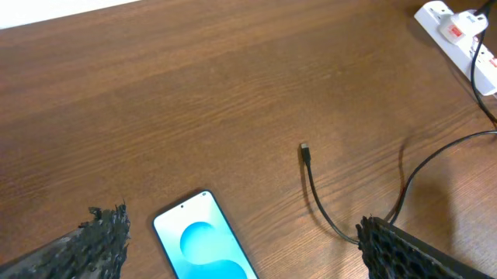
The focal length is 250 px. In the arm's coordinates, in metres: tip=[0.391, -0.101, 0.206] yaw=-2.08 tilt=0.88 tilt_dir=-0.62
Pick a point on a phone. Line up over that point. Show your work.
Phone: at (206, 255)
Where the gripper would land: (223, 242)
Offset right in the image ≈ -0.019 m
Offset up in the image ≈ -0.013 m
Image right, in the arm's axes = (cos(yaw), sin(yaw)) = (cos(-2.08), sin(-2.08)) = (-0.487, -0.873)
Image up, in the arm's axes = (-sin(yaw), cos(yaw)) = (0.873, -0.487)
Move = offset right * image right + offset up * image up = -0.019 * (-0.487, -0.873) + (-0.013) * (0.873, -0.487) = (-0.002, 0.023) m
New position = tip + move = (0.391, -0.101) + (-0.002, 0.023) = (0.389, -0.078) m
Length of the move = sqrt((-0.002)^2 + 0.023^2) = 0.023 m
Lined up to begin with (within 0.02 m)? 0.023 >= 0.02, so no
